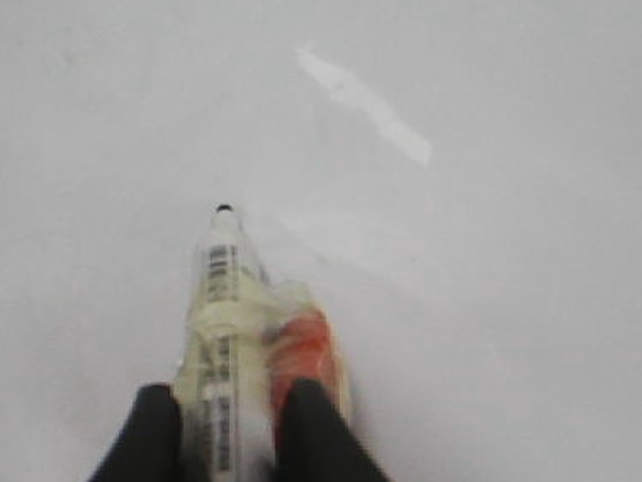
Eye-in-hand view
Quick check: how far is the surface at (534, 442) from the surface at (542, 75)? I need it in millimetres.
71 millimeters
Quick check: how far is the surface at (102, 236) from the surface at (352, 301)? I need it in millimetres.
83 millimeters
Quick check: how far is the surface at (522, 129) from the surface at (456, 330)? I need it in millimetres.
43 millimeters
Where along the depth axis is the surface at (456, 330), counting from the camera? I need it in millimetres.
175 millimeters
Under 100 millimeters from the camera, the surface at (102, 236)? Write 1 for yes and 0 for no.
0
